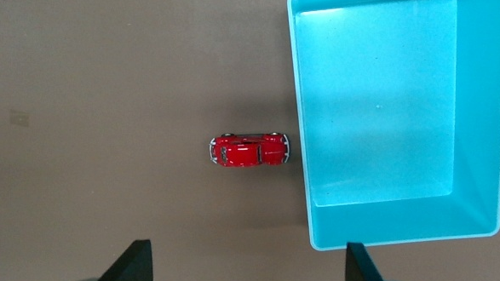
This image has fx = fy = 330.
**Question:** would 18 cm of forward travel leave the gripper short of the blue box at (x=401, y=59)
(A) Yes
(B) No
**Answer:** (A) Yes

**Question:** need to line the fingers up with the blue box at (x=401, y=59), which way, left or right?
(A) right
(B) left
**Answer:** (A) right

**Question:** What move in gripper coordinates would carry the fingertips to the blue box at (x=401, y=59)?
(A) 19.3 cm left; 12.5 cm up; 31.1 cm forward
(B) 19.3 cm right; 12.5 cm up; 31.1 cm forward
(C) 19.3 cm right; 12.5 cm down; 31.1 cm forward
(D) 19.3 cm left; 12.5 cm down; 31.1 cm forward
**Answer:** (B) 19.3 cm right; 12.5 cm up; 31.1 cm forward

